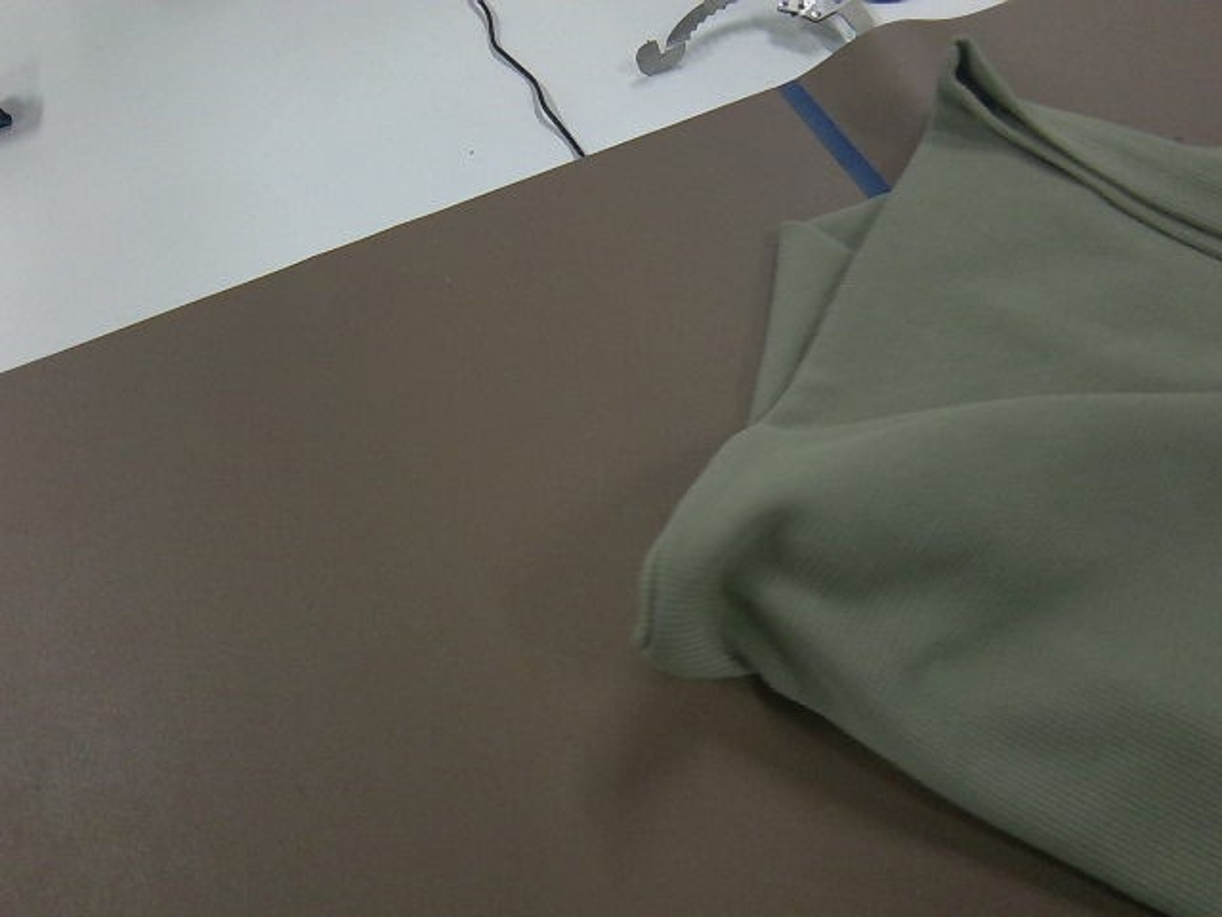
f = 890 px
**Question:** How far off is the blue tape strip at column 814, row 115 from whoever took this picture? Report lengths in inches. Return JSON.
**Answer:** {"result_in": 15.8}

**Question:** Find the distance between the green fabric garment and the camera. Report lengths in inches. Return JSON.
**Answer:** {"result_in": 13.5}

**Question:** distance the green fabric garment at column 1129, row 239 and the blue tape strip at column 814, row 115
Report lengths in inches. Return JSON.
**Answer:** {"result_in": 5.6}

